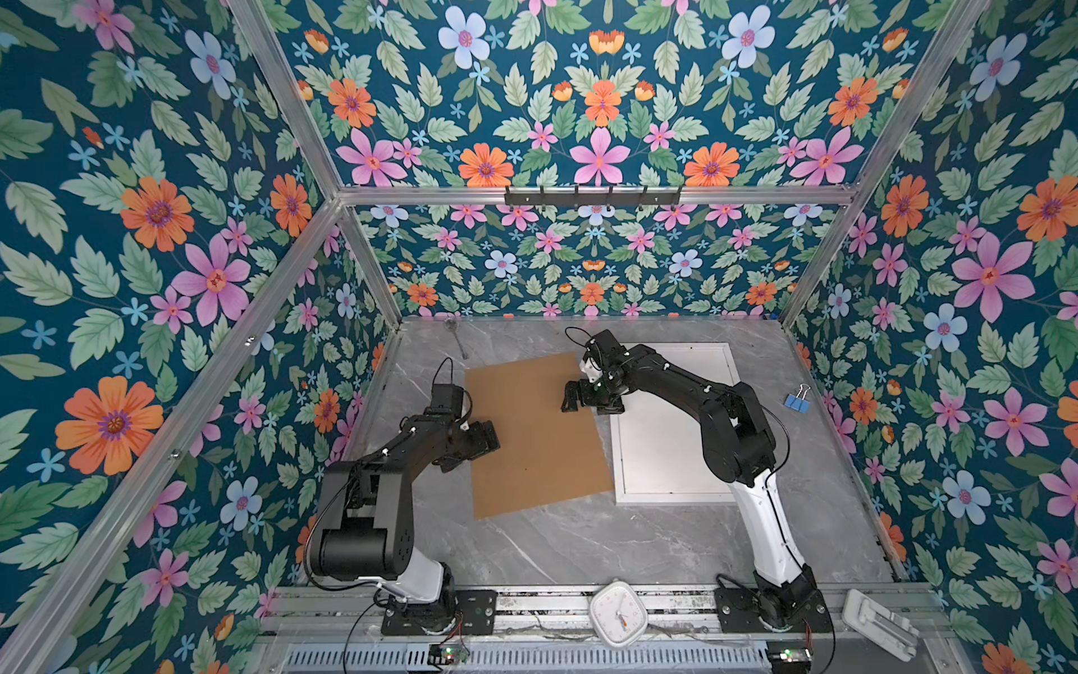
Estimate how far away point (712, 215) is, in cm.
100.4
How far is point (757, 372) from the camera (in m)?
1.093
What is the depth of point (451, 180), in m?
0.929
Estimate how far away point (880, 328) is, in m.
0.903
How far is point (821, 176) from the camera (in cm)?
92.9
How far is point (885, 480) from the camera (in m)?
0.902
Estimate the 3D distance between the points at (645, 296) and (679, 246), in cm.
18.3
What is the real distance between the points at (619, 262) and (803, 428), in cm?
62.1
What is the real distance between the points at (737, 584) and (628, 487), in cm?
26.2
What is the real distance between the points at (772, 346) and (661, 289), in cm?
35.4
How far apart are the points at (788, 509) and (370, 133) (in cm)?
118.2
